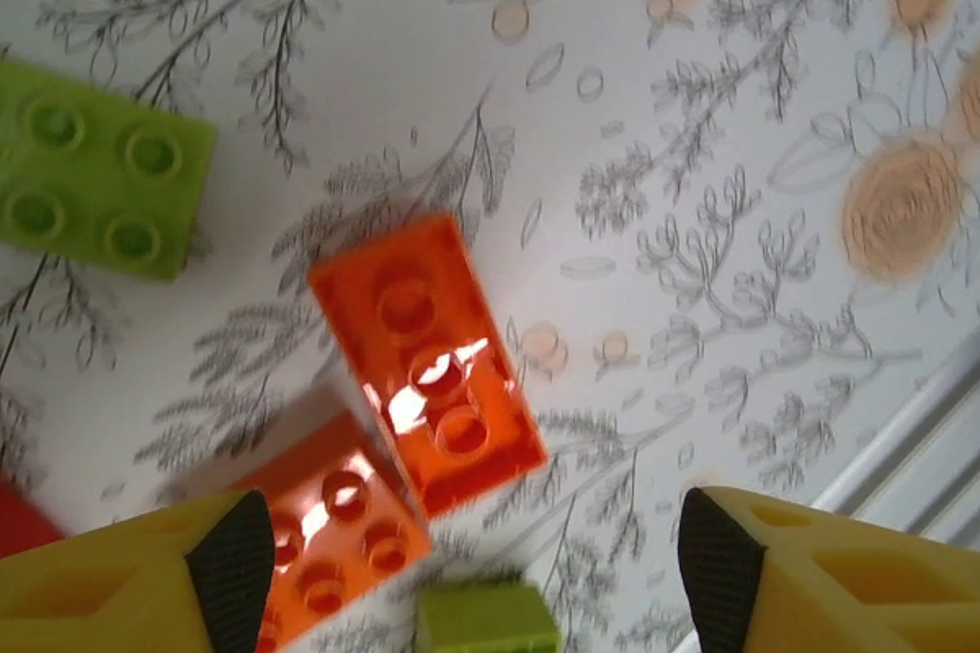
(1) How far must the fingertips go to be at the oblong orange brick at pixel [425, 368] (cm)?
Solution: 4.6 cm.
